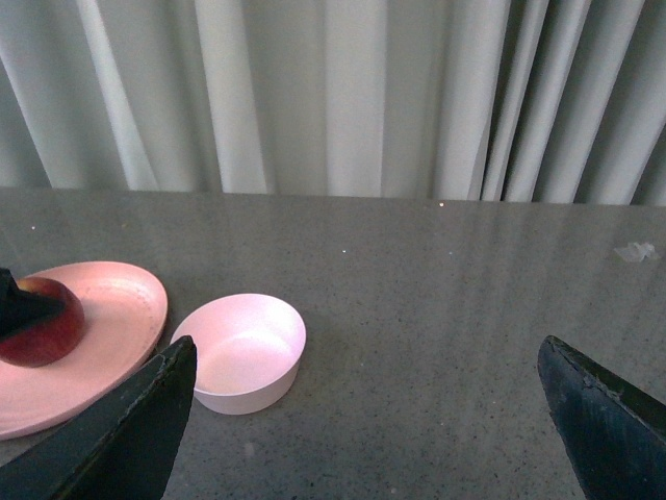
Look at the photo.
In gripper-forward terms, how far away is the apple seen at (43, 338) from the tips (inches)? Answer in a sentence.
Projected onto the approach axis, the distance from the fingertips to the apple seen at (43, 338) comes to 8.4 in.
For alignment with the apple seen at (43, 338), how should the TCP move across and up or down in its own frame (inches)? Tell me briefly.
You'd move 10.9 in to the left and 7.3 in down.
